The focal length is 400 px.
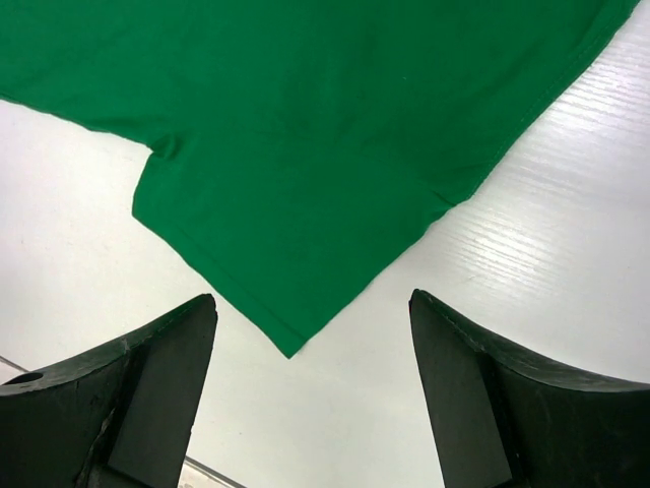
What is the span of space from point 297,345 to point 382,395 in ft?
0.251

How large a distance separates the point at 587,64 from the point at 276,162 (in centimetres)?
17.4

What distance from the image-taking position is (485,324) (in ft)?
0.843

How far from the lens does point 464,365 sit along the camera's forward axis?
91mm

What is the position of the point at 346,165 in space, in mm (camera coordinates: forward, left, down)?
(246, -12, -50)

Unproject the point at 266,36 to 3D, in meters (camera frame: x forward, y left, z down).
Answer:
(0.231, 0.035, -0.122)

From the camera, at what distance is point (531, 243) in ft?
0.748

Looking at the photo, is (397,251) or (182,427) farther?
(397,251)

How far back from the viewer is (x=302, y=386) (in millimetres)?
335

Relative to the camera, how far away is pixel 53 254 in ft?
1.235

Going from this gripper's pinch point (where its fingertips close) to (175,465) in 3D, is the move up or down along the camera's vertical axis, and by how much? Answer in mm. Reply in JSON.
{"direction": "down", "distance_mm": 40}

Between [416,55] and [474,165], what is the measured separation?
65mm

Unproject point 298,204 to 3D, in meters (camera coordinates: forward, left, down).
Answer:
(0.268, 0.019, -0.028)

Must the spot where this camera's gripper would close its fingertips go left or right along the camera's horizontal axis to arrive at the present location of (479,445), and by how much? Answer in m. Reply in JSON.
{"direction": "right", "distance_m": 0.037}

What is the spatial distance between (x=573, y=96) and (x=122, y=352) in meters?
0.219

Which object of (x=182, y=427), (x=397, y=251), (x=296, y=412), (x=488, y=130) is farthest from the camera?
(x=296, y=412)

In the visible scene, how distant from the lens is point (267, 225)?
283mm

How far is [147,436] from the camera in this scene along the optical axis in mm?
92

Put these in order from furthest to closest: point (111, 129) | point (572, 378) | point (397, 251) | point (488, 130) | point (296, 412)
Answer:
1. point (296, 412)
2. point (111, 129)
3. point (397, 251)
4. point (488, 130)
5. point (572, 378)

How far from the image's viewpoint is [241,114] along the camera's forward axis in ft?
0.839

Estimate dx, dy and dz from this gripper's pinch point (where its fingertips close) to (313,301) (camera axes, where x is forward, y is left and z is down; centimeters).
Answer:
(14.5, 0.5, 2.1)

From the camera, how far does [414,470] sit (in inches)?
12.96

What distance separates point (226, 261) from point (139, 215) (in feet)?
0.264

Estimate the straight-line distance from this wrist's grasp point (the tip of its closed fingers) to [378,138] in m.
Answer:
0.122

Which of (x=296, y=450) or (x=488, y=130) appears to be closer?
(x=488, y=130)

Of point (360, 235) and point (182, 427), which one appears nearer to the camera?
point (182, 427)

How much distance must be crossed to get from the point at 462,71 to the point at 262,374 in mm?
274
